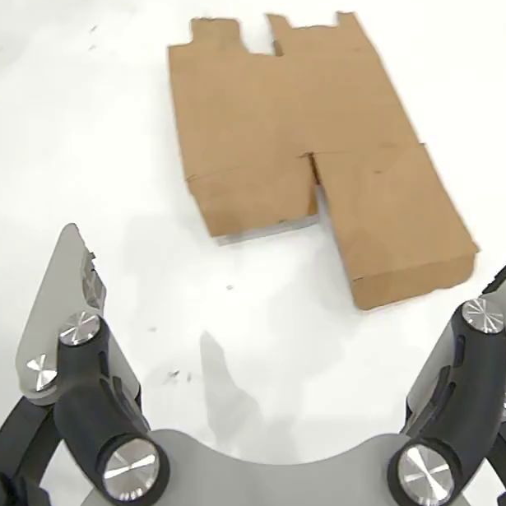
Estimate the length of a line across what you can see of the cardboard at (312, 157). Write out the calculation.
Actual size ≈ 15.4 cm
Edges: (202, 215), (404, 111)
Size in the image = √((404 - 202)² + (215 - 111)²) = 227 px
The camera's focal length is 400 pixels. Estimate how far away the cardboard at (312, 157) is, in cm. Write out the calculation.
Depth = focal length × actual size / size in the image = 400 × 15.4 / 227 = 27.1 cm
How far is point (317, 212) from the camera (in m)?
0.260
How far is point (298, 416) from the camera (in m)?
0.212
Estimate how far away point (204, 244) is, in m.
0.253
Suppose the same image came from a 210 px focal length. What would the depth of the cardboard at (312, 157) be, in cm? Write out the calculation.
Depth = focal length × actual size / size in the image = 210 × 15.4 / 227 = 14.2 cm
